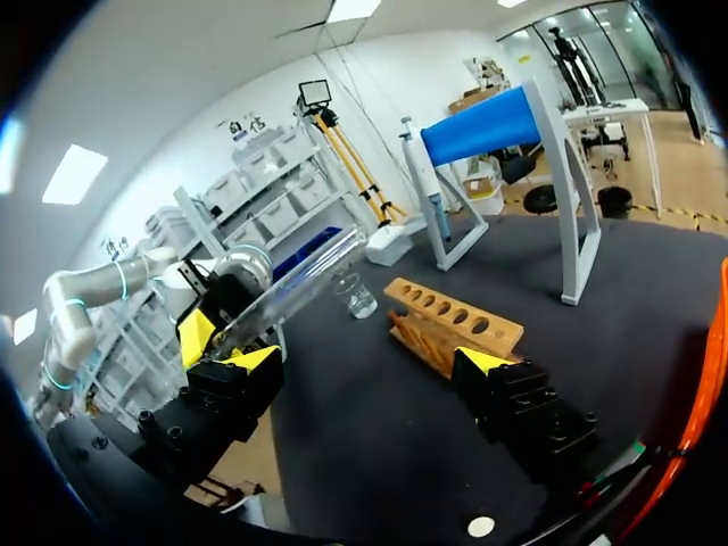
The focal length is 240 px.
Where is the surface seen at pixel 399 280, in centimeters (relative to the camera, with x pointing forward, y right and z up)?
(38.7, 5.0, -2.4)

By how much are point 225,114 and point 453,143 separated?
262.1 cm

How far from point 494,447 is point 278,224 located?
1801 millimetres

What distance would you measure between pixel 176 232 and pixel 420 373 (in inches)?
80.93

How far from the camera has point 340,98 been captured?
7.331ft

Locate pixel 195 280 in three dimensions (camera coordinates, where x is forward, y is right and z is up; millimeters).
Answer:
(185, -165, -14)

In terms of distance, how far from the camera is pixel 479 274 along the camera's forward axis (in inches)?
16.16

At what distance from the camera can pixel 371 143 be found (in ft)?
8.042

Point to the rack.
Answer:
(454,323)

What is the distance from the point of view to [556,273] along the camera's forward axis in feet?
0.938

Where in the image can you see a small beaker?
[356,297]

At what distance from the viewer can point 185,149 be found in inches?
67.82

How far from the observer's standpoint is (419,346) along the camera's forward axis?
1.112 feet

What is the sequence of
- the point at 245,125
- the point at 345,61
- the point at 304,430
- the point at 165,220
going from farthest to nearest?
1. the point at 345,61
2. the point at 245,125
3. the point at 165,220
4. the point at 304,430

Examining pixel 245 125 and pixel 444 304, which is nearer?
pixel 444 304

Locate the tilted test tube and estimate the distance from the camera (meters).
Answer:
[298,287], 0.158 meters

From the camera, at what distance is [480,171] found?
2.607 m

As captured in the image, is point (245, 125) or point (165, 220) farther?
point (245, 125)

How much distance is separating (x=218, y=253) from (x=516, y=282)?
1892mm

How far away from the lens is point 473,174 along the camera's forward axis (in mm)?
2651
